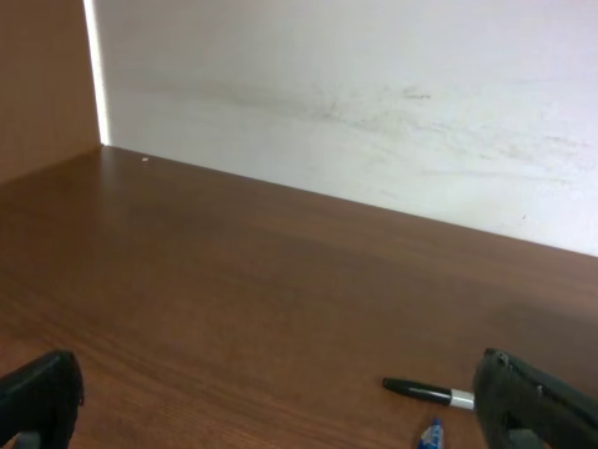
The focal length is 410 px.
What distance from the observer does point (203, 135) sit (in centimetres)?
66.8

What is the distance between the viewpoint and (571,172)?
21.04 inches

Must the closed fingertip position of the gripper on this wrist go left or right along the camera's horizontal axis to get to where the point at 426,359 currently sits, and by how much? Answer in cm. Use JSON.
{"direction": "right", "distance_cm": 11.6}

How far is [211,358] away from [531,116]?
0.480m

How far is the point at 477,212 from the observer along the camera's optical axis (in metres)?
0.592

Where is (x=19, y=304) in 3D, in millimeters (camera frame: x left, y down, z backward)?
(253, 73, -352)

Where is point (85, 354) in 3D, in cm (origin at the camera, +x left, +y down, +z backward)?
(17.0, 10.4, -31.3)

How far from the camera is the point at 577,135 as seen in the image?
0.513 meters

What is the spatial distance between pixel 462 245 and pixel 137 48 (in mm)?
580

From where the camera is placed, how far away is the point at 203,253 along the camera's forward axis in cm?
46.1

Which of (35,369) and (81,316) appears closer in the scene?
(35,369)

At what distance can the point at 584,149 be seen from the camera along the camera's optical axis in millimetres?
518

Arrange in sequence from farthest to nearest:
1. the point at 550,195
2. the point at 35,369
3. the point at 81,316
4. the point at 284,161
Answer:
1. the point at 284,161
2. the point at 550,195
3. the point at 81,316
4. the point at 35,369

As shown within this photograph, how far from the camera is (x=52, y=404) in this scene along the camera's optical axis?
0.082 metres

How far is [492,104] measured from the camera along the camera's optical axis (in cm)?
52.6

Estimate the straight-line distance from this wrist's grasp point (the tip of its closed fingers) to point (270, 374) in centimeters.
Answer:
24.2

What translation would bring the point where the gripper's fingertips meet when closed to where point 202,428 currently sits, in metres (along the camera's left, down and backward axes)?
(0.061, 0.105, -0.177)

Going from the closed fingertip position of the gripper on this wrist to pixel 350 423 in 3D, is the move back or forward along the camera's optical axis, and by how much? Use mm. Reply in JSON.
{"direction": "forward", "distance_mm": 196}

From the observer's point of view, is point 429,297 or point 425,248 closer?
point 429,297

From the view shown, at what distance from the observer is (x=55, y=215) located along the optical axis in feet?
1.637

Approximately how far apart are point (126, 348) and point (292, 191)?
0.379 m

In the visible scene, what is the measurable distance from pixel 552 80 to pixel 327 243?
0.336m

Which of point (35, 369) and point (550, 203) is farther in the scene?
point (550, 203)

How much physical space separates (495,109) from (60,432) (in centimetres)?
57.0

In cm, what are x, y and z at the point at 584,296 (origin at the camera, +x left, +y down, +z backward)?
(-33.1, 8.3, -47.7)

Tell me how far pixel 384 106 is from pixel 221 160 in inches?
10.97

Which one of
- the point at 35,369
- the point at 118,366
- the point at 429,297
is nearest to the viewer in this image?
the point at 35,369
